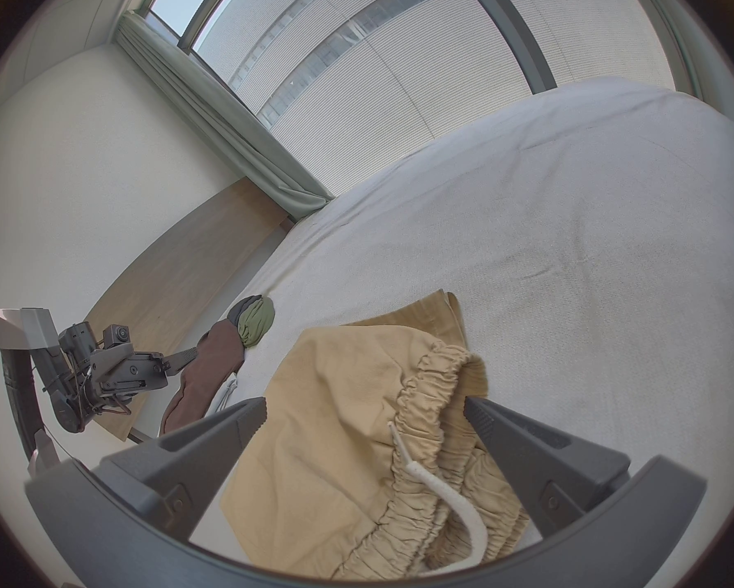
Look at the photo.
1. quick q: the spot at pixel (384, 447) under 200 mm from the cam? Reply YES or NO.
YES
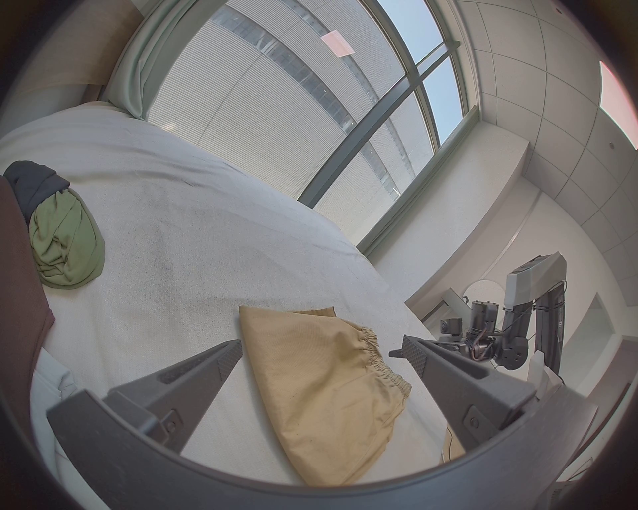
2. quick q: the spot at pixel (353, 186) under 2000 mm from the cam? Reply YES or NO.
YES
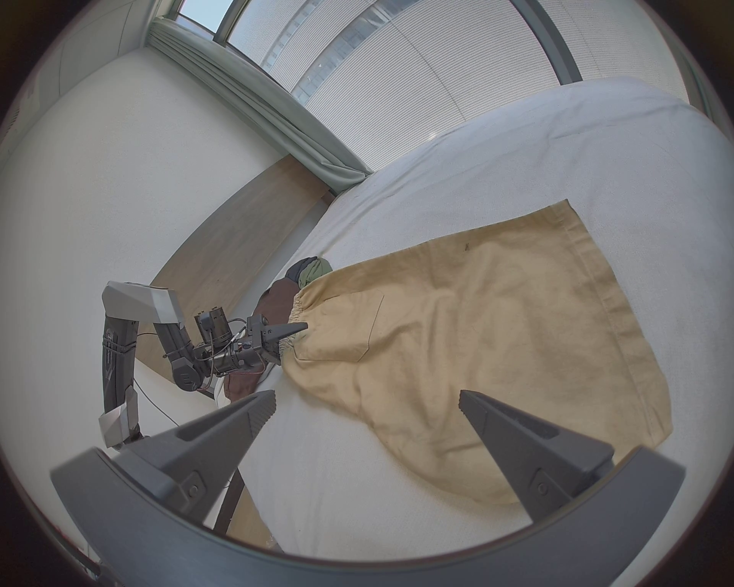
3. quick q: the spot at pixel (395, 382) under 400 mm from the cam? Reply YES or NO.
YES
